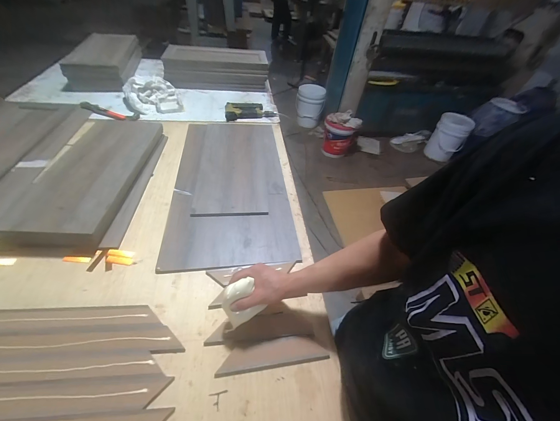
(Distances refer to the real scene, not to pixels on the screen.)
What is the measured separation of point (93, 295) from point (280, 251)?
44.9 cm

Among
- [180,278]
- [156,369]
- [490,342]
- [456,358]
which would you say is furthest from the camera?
[180,278]

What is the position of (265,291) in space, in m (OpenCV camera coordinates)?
(-0.028, 0.159, 0.468)

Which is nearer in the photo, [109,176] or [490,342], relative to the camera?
[490,342]

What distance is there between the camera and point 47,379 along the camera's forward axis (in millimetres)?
430

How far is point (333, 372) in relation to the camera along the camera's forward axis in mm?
477

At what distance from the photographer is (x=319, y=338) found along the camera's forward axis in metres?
0.515

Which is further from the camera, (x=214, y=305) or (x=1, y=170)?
(x=1, y=170)

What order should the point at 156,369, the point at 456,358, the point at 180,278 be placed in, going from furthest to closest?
the point at 180,278, the point at 156,369, the point at 456,358

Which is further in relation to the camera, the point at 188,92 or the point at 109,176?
the point at 188,92

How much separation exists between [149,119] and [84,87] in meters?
0.519

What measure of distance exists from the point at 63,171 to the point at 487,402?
104.3 centimetres

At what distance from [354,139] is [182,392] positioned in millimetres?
2776

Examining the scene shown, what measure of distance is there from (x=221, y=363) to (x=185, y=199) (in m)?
0.481

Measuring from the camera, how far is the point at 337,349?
507 mm

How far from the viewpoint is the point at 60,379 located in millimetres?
432

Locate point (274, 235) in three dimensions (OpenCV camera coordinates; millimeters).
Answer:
(-17, 74, 698)

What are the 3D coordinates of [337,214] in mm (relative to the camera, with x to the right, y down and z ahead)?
(478, 37, 1972)

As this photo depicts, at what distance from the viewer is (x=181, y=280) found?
585mm

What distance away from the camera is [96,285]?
55.6cm

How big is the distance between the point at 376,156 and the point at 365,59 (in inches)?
38.31

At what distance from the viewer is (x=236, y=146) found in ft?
3.152

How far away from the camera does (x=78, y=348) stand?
46.7 cm
